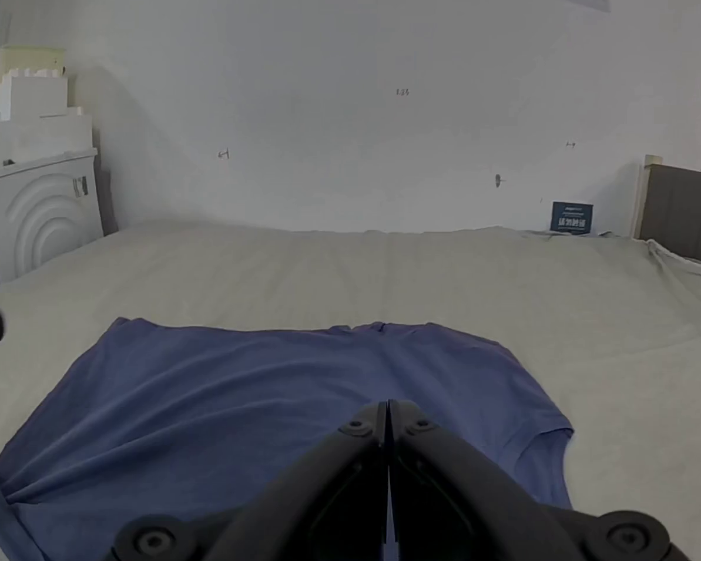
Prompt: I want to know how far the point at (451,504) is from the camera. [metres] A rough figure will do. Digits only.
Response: 0.06

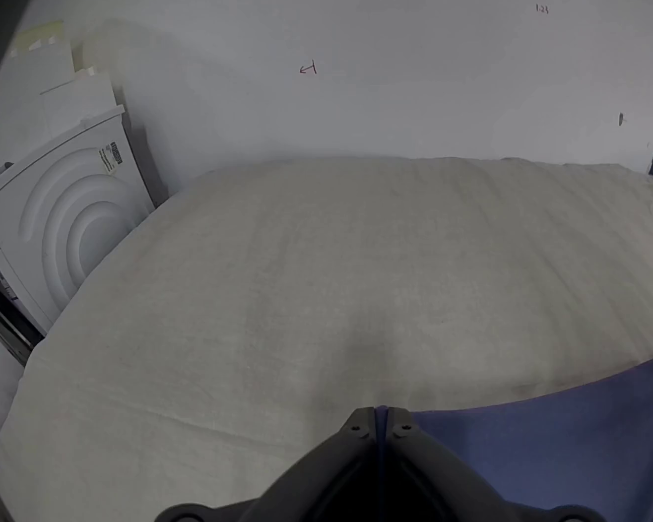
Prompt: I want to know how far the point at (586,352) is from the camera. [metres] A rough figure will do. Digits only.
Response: 0.18

